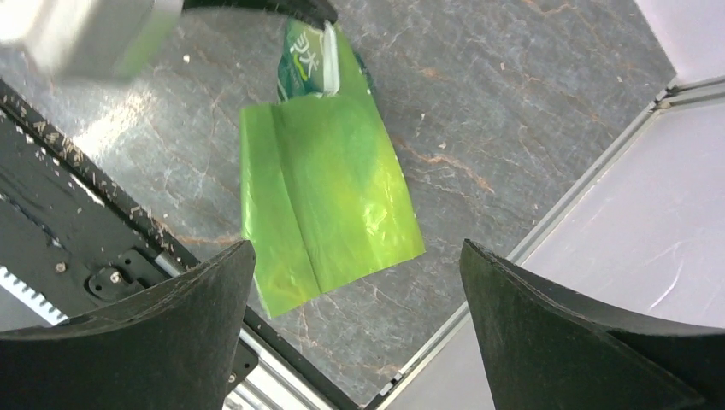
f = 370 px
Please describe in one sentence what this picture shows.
A bright green, creased, flat item resembling an empty wrapper lies on a grey marble-patterned surface, with two dark gripper fingers in the foreground, a metal rail at the lower left and pale panels at the right.

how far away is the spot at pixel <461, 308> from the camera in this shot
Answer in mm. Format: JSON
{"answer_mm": 515}

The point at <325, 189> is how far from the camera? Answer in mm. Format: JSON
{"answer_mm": 237}

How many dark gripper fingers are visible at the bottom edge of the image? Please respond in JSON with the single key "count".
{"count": 2}

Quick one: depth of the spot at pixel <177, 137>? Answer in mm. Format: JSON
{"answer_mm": 412}

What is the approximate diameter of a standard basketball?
About 24 centimetres.

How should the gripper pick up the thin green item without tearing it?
Pinch it gently by an edge.

